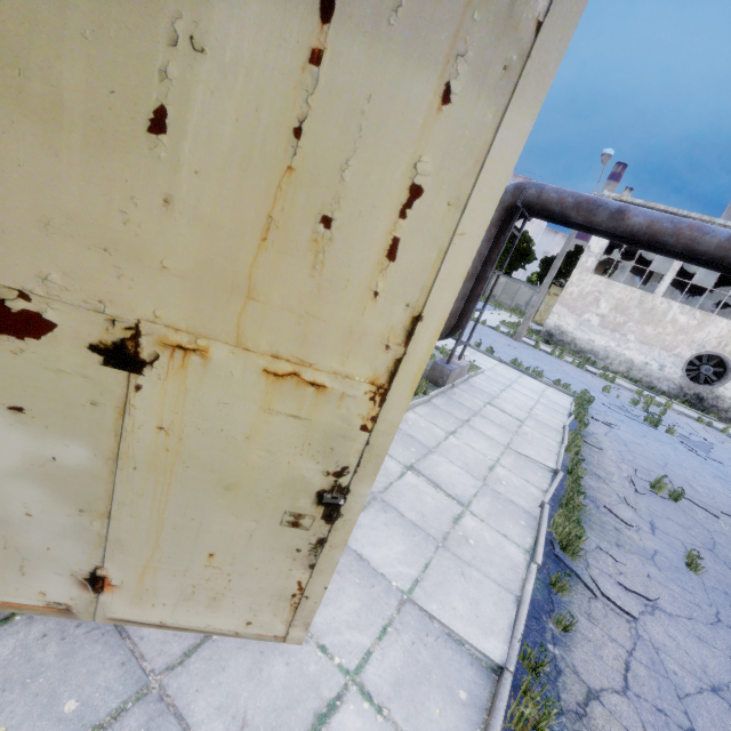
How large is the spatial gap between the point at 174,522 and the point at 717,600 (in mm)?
7734

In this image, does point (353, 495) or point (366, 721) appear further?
point (366, 721)

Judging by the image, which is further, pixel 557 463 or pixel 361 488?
pixel 557 463

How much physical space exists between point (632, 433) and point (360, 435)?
1406 cm

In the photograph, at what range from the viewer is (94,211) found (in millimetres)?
1436

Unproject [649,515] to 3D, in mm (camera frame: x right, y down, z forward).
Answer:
(5621, 2974, 7238)

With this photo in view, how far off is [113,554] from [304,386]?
154cm

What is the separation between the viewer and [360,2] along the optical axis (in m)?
1.27

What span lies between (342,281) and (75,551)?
2143 mm

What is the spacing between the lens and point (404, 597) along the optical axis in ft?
12.2

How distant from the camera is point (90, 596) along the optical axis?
7.28ft

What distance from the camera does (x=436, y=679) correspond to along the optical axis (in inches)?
122

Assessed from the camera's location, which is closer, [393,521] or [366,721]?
[366,721]

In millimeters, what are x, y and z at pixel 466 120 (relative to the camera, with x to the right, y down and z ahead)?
(398, -964, 1438)

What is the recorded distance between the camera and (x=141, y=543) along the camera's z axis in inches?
82.5

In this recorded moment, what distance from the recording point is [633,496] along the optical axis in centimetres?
786

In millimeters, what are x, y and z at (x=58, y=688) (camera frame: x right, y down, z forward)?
(-1917, 2017, 2285)

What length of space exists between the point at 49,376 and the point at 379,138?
179cm

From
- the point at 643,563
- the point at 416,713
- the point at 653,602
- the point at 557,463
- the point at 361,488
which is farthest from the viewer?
the point at 557,463

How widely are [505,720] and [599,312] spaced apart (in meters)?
26.2

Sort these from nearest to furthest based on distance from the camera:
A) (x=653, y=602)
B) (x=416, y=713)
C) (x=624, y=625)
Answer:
1. (x=416, y=713)
2. (x=624, y=625)
3. (x=653, y=602)

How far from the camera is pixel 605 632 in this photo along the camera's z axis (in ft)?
13.8

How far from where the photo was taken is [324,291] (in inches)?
64.7
